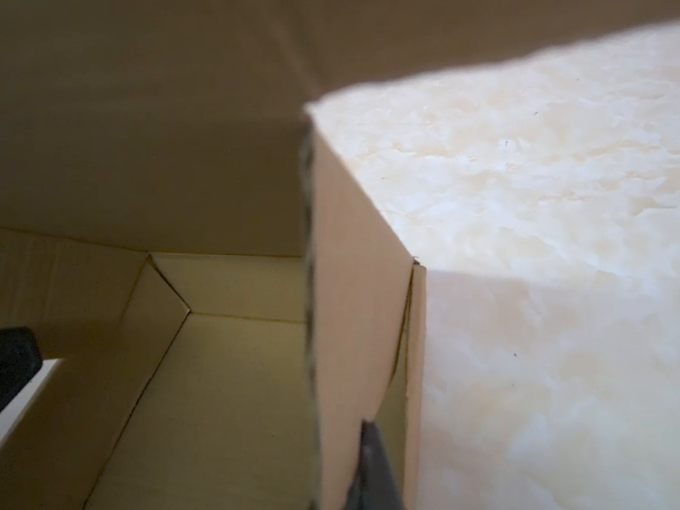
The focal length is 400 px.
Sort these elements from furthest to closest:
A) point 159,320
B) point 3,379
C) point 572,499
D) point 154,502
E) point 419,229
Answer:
point 419,229, point 159,320, point 154,502, point 572,499, point 3,379

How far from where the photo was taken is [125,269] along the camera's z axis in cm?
20.2

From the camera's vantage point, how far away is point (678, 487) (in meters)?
0.154

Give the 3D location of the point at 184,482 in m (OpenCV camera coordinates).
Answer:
(-0.071, 0.096, 0.193)

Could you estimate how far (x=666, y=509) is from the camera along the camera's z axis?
151 mm

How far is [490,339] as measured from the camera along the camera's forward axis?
0.672ft

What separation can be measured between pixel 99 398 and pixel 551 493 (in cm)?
20.3

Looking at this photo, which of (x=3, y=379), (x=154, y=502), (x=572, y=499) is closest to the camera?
(x=3, y=379)

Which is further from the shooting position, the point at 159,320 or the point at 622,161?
the point at 622,161

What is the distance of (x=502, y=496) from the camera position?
0.537ft

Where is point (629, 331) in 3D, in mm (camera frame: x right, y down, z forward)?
(142, 34, 193)

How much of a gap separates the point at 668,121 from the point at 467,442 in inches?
10.84

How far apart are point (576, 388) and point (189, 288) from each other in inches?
7.89

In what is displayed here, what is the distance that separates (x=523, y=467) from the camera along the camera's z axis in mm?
168

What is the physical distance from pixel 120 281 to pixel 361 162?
19.1 cm

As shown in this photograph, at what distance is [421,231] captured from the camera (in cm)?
26.0

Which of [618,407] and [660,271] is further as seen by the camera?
[660,271]

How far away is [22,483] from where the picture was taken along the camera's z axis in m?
0.175

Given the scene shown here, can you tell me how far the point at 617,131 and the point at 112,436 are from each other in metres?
0.372

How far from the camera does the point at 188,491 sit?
19.1 centimetres

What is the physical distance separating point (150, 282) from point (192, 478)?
9.2 cm

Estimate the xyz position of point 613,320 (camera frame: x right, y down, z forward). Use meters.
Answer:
(0.138, 0.030, 0.198)

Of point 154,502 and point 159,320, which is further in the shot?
point 159,320
